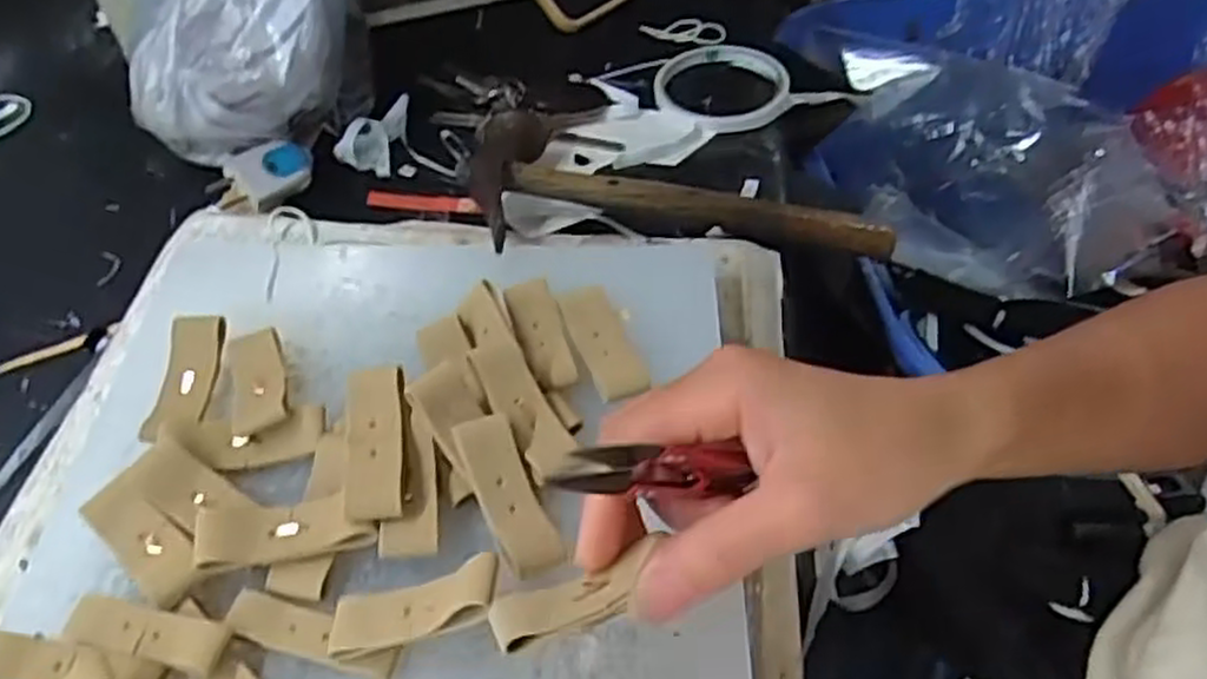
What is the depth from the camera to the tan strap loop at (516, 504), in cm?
31.5
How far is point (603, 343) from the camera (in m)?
0.371
